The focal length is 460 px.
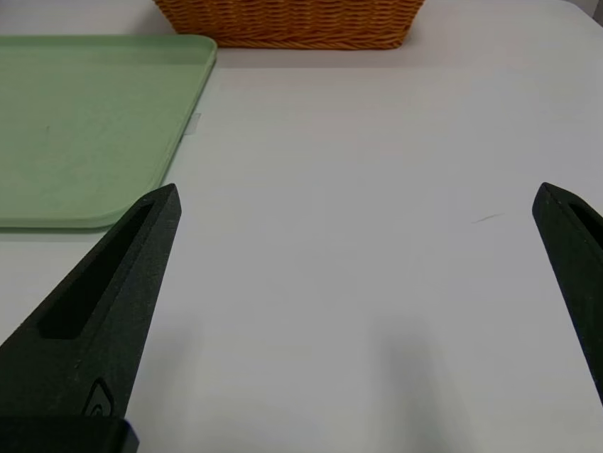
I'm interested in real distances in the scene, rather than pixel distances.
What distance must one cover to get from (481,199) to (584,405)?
128mm

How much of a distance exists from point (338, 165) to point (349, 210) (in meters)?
0.046

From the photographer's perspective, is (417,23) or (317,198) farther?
(417,23)

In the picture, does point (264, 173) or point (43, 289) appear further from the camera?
point (264, 173)

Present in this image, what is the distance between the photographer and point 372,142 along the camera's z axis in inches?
12.60

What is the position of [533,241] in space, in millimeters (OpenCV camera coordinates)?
(127, 8, 247)

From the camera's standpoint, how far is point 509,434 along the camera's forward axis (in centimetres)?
17.4

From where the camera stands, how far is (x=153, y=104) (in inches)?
14.20

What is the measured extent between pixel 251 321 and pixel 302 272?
38 mm

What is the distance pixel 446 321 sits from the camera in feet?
0.697

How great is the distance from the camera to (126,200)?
280 millimetres

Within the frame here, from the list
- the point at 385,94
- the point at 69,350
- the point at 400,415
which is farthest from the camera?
the point at 385,94

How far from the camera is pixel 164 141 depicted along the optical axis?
325 mm

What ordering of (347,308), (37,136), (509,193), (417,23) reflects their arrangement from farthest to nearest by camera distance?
(417,23), (37,136), (509,193), (347,308)

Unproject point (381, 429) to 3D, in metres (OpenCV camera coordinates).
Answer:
(0.031, 0.078, 0.178)

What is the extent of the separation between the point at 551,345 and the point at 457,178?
0.122 metres

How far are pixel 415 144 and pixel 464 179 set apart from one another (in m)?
0.048

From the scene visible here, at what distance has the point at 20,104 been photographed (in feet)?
1.201

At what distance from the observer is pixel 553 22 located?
0.485 metres

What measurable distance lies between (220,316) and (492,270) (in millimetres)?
138

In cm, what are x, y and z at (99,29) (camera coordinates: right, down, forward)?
(-22.0, -21.5, 50.2)

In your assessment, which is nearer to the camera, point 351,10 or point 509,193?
point 509,193

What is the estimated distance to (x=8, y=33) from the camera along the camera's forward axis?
19.68 inches
